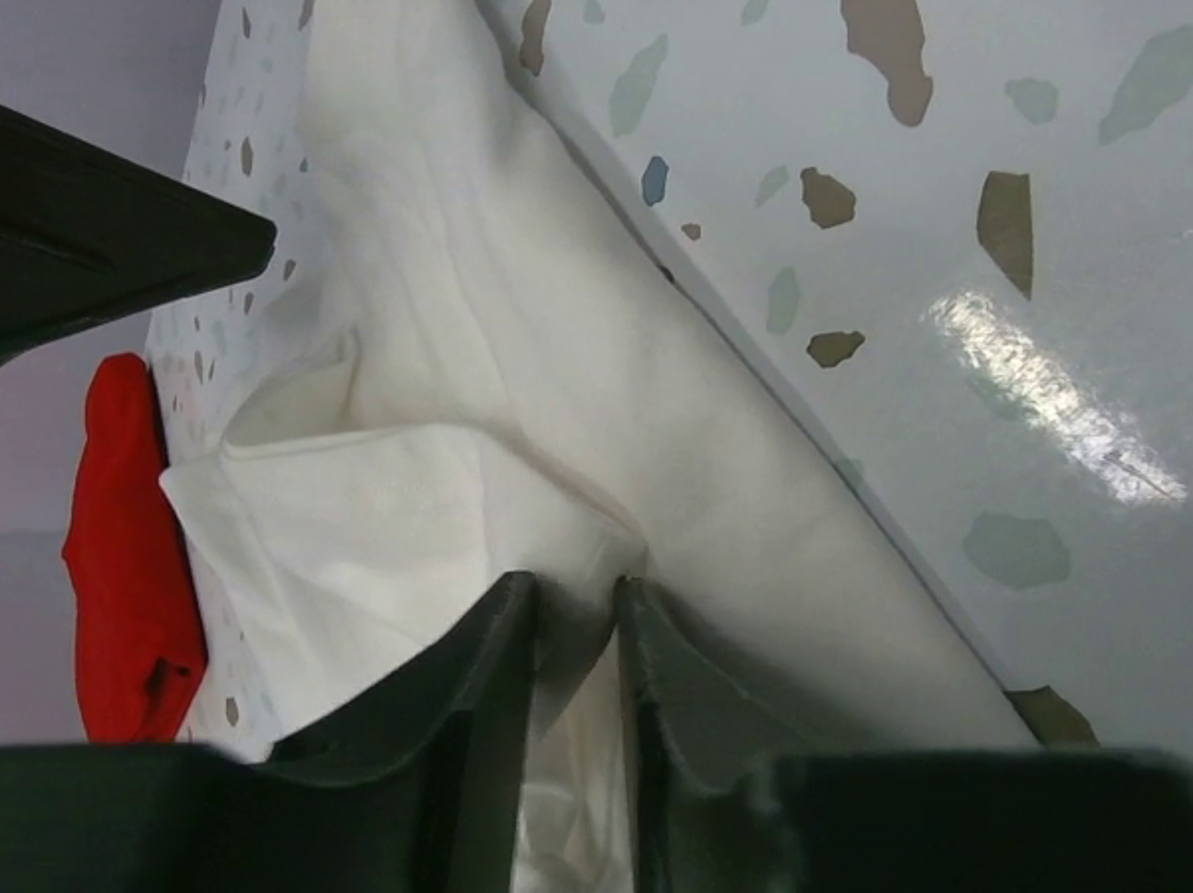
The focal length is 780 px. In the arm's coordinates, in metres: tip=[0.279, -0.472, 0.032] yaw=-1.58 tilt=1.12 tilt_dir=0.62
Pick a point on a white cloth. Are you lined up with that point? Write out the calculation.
White cloth: at (529, 405)
Where the gripper would land if lowered straight down: (646, 580)
Gap right in the image ≈ -0.014 m
Gap up in the image ≈ 0.036 m
Image right, in the arm's axes = (cos(yaw), sin(yaw)) = (cos(-1.58), sin(-1.58)) = (-0.009, -1.000)
Image up, in the arm's axes = (-sin(yaw), cos(yaw)) = (1.000, -0.009)
Move = gap right × image right + gap up × image up = -0.014 × (-0.009, -1.000) + 0.036 × (1.000, -0.009) = (0.036, 0.014) m
Goal = tip + move = (0.279, -0.472) + (0.036, 0.014) = (0.315, -0.458) m
Length of the move = √(0.036² + 0.014²) = 0.039 m
Lined up (within 0.02 m)? 0.039 ≥ 0.02, so no
